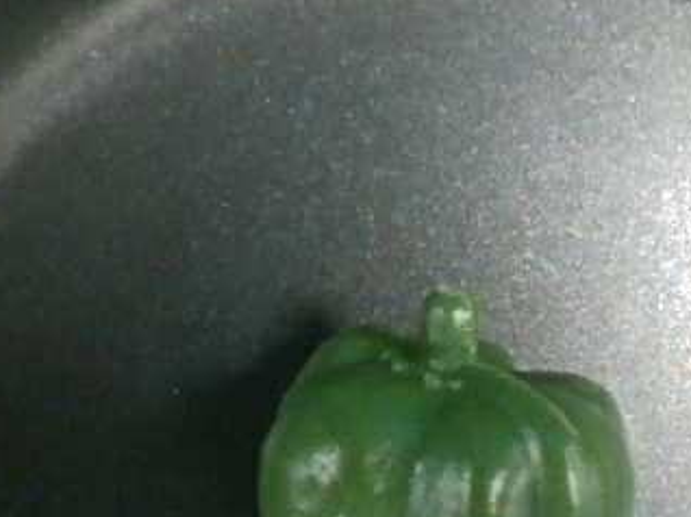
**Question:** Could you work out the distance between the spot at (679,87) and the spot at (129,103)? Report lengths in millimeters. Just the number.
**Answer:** 80

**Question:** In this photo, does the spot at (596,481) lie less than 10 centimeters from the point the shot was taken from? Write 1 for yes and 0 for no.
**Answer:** 0

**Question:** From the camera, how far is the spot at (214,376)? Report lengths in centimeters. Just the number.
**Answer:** 19.3

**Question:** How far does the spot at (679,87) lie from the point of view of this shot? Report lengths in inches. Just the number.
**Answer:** 7.7

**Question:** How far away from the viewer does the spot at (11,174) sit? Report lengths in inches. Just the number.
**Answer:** 7.6

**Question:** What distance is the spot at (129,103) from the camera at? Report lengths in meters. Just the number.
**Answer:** 0.193

